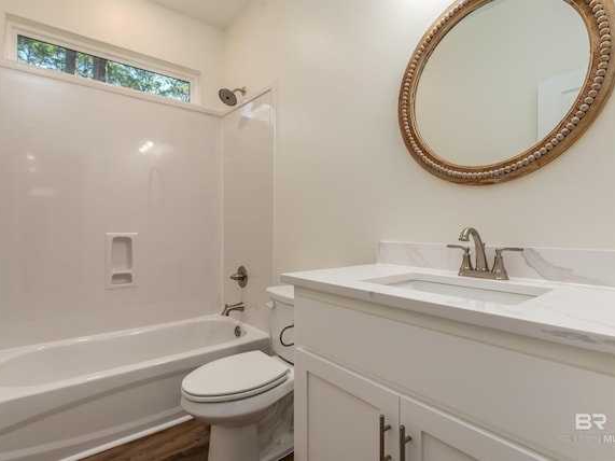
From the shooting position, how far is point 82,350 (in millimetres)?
2004

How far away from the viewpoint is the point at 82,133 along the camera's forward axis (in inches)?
81.1

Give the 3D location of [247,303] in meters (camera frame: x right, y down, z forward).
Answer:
(-0.45, 0.54, 2.35)

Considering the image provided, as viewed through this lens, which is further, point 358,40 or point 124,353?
point 124,353

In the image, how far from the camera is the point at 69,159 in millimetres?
2019

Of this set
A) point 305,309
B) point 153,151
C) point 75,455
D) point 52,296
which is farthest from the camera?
point 153,151

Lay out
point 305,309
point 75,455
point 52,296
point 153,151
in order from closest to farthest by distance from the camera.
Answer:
point 305,309 < point 75,455 < point 52,296 < point 153,151

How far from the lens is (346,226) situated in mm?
1620

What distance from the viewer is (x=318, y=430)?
98 cm

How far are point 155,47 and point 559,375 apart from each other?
299 cm

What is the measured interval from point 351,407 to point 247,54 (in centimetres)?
247

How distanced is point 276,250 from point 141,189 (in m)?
1.11

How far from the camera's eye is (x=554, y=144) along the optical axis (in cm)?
96

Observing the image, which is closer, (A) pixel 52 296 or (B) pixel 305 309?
(B) pixel 305 309

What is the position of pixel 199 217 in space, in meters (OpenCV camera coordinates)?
(-0.88, -0.11, 2.57)

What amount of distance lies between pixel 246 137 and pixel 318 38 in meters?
0.88

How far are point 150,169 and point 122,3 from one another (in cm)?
122

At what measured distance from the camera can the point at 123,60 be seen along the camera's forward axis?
2.37 metres

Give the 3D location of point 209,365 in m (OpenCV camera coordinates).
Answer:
(-0.47, 0.64, 1.50)

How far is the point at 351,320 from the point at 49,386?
4.89ft

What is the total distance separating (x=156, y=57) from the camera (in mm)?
2441

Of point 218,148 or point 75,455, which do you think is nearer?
point 75,455

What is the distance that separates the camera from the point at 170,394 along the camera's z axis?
175 cm
